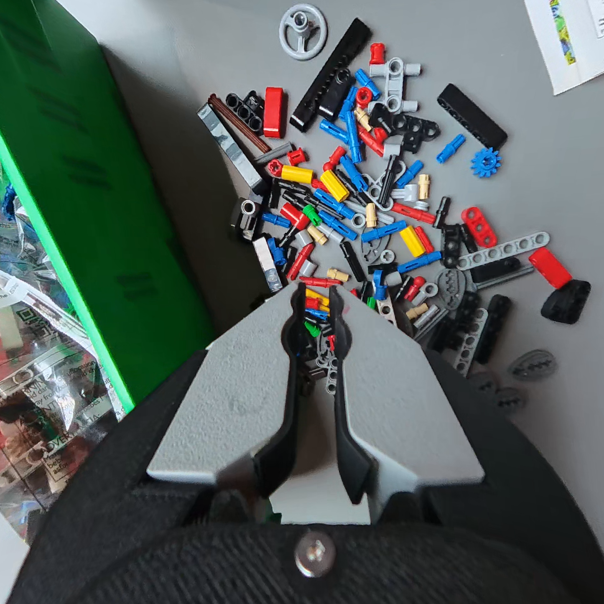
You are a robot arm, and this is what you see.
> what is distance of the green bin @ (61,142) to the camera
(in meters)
0.129 m
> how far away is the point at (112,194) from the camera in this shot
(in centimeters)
15.0 cm
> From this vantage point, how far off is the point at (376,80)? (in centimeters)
17.4 cm
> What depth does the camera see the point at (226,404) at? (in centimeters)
7.8 cm
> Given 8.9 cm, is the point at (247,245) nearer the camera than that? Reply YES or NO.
NO
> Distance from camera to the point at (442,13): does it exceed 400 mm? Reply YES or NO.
NO
